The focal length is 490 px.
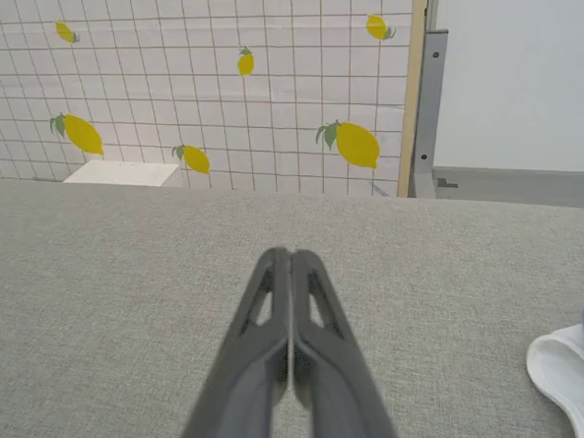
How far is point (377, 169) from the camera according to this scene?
86.8 centimetres

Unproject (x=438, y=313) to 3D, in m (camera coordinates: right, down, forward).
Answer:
(0.090, 0.058, 0.302)

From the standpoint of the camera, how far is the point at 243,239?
366mm

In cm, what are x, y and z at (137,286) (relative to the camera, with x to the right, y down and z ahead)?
(-10.4, 4.6, 32.1)

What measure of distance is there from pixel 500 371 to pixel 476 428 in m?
0.042

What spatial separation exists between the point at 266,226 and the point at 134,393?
16.6cm

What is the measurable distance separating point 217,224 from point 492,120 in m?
0.752

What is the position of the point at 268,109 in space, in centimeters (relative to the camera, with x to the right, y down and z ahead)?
(-4.2, -19.3, 85.4)

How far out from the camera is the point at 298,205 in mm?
411

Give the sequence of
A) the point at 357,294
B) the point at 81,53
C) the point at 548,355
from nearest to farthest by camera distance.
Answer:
the point at 548,355 < the point at 357,294 < the point at 81,53

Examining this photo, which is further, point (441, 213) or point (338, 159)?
point (338, 159)

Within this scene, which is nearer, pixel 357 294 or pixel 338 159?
pixel 357 294

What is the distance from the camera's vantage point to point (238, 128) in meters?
0.885

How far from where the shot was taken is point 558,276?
334 mm

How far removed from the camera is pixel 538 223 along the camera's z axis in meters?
0.392

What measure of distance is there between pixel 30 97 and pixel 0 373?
2.750 ft

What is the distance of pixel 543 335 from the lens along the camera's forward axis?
29.0 centimetres

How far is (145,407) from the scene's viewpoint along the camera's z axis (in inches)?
9.71

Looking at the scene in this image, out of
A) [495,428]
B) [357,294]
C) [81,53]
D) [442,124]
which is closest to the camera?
[495,428]

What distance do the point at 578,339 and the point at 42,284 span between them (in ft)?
1.107

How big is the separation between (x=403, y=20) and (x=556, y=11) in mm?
307

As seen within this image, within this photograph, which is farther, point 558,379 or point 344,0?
point 344,0

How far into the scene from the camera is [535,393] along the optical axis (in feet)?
0.836
